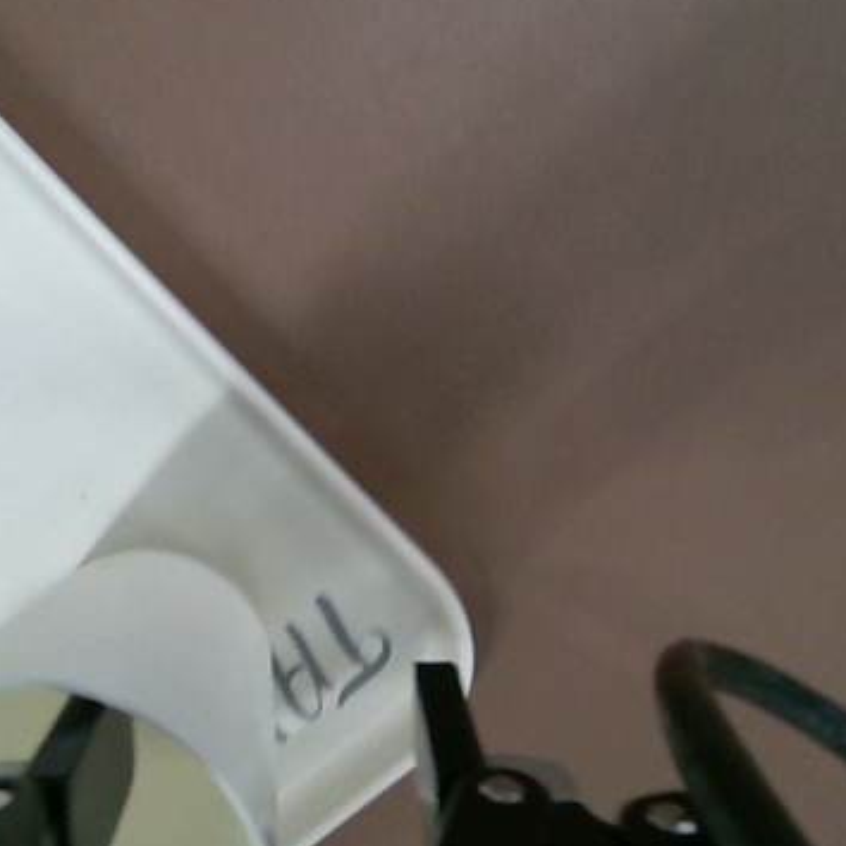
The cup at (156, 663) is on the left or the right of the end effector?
left

